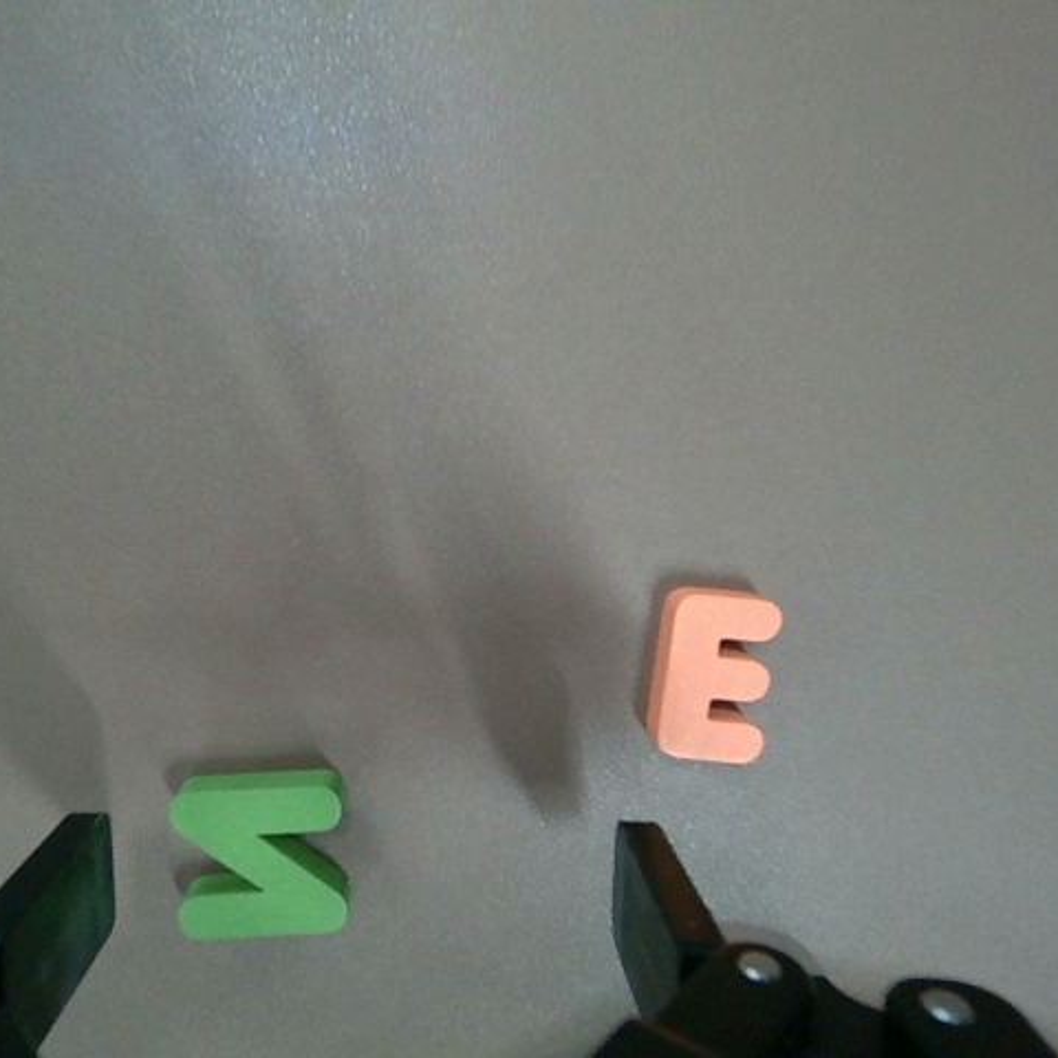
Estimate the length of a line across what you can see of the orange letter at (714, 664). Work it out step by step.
Actual span ≈ 3.2 cm
Opposite edges: (700, 758), (726, 590)
Apparent span = √((726 - 700)² + (758 - 590)²) = 170 px
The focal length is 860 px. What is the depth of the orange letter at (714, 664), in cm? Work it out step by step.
Depth = focal length · actual span / apparent span = 860 · 3.2 / 170 = 16.2 cm
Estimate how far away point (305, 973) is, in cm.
17.2
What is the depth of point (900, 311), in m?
0.16
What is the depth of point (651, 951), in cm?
12.6
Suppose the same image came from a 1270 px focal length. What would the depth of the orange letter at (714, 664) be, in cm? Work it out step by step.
Depth = focal length · actual span / apparent span = 1270 · 3.2 / 170 = 23.9 cm
